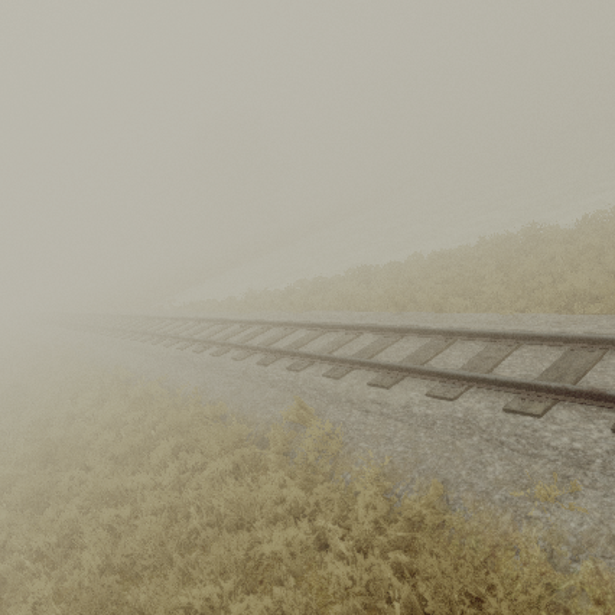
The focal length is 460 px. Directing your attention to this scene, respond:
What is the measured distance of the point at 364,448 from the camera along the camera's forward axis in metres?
6.63

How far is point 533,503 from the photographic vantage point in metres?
4.83

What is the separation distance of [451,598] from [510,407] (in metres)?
2.76

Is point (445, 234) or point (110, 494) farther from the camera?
point (445, 234)

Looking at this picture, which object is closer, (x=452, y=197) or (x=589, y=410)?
(x=589, y=410)

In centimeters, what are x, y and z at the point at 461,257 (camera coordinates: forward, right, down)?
(1712, 541, -173)

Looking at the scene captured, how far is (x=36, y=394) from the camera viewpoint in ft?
50.5

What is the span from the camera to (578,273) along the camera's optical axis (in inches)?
443

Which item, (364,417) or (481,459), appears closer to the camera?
(481,459)

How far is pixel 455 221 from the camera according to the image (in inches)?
1192

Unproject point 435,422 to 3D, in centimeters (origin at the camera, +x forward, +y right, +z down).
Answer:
(664, 179, 164)

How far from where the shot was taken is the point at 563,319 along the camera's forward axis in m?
8.92

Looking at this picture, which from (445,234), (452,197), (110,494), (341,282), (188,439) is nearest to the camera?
(110,494)

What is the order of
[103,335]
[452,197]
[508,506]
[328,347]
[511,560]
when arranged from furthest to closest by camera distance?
[452,197] > [103,335] > [328,347] > [508,506] > [511,560]

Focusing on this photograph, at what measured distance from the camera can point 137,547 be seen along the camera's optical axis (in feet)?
19.2

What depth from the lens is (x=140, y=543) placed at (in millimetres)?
5845

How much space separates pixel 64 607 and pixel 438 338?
742cm

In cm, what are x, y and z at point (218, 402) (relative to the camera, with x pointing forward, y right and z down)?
(1009, -201, 212)
